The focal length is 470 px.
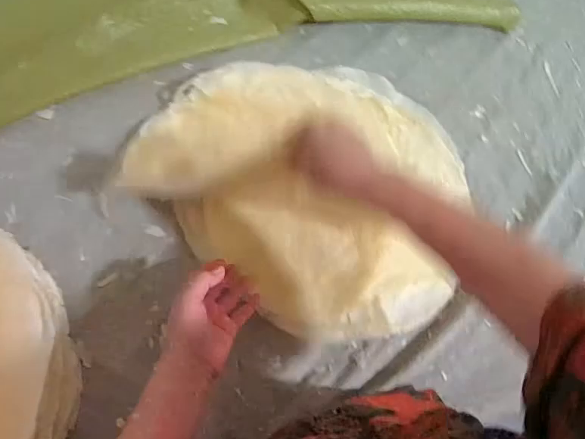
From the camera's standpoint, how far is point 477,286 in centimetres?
36.3

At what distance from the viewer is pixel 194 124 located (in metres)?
0.65

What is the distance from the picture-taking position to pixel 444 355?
1.869 ft

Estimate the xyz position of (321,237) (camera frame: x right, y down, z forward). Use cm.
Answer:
(3.6, 2.3, 59.3)

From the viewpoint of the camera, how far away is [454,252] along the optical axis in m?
0.36

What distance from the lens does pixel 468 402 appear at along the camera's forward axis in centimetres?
54.6

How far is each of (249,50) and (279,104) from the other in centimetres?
13.3

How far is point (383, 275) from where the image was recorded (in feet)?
1.90

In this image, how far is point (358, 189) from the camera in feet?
1.32

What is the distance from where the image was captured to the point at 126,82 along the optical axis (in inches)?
26.95

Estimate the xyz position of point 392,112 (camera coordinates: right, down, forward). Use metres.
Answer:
(0.154, -0.168, 0.697)

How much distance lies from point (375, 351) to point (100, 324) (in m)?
0.35

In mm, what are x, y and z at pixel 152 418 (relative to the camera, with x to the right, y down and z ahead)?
(-123, 174, 370)

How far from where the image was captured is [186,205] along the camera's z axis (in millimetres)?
611

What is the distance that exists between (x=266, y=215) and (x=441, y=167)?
27.5 cm
